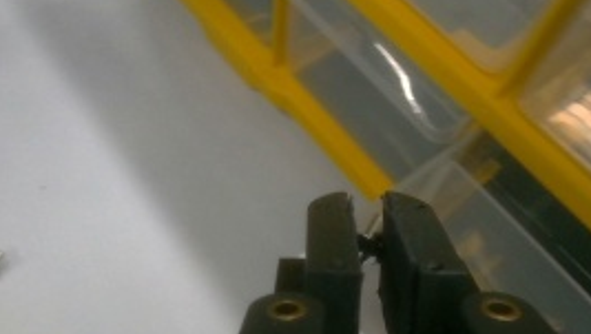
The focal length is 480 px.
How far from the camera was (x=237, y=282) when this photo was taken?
9.51 inches

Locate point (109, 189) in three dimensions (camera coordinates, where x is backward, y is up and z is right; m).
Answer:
(-0.262, -0.012, -0.099)

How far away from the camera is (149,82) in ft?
0.99

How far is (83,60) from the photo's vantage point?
305 millimetres

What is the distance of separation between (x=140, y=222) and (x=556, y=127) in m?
0.20

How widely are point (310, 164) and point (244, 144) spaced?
0.132 feet

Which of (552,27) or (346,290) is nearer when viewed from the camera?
(346,290)

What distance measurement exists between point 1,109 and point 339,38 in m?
0.20

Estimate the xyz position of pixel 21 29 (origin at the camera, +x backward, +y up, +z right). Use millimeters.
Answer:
(-314, 85, -170)

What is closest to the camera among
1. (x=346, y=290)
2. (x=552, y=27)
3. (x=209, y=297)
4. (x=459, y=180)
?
(x=346, y=290)

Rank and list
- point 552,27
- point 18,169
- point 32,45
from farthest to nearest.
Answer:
point 32,45, point 18,169, point 552,27

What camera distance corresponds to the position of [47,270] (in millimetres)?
237

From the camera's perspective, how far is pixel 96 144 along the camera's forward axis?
0.28 metres

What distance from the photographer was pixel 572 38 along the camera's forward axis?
0.14 metres

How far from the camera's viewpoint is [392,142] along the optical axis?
0.24 meters

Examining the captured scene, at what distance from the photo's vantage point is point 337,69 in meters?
0.25

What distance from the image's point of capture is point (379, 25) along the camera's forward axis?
18.6 cm

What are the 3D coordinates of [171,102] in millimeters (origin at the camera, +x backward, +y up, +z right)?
(-295, 38, -74)

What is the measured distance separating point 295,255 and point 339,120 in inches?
3.02

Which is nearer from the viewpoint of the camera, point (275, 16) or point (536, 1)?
point (536, 1)

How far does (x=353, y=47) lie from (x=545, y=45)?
0.08m

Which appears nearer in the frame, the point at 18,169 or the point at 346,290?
the point at 346,290
